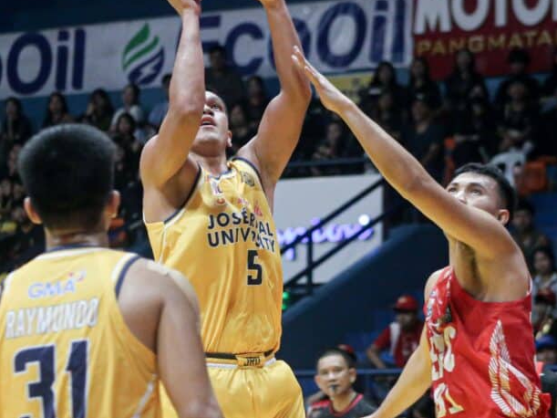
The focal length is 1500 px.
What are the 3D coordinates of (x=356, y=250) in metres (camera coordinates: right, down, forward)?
(0.76, 0.40, 14.66)

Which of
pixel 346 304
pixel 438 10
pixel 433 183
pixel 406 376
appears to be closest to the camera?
pixel 433 183

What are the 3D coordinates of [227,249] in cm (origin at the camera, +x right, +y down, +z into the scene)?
(-19, 15, 569)

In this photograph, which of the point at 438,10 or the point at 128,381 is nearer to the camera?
the point at 128,381

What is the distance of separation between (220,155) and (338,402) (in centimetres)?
352

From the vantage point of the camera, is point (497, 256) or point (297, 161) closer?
point (497, 256)

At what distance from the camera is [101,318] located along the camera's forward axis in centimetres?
366

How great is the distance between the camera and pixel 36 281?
3757 mm

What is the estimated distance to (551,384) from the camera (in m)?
6.84

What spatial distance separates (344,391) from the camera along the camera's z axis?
9.08 meters

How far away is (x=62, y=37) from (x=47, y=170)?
49.9 ft

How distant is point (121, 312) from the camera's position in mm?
3660

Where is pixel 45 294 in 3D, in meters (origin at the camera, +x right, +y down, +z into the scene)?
(-0.58, 0.21, 3.72)

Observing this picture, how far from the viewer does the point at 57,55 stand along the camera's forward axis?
61.3 feet

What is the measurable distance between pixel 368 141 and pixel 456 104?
30.3ft

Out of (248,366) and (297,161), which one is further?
(297,161)

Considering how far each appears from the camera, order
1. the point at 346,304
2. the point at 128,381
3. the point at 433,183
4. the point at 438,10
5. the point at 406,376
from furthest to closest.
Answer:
1. the point at 438,10
2. the point at 346,304
3. the point at 406,376
4. the point at 433,183
5. the point at 128,381

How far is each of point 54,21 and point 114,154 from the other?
15.6m

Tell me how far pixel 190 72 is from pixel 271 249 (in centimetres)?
90

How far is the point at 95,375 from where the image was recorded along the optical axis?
364 centimetres

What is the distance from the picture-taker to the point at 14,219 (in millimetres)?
15305

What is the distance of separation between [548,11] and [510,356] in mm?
11065

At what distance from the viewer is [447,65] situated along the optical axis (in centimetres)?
1622
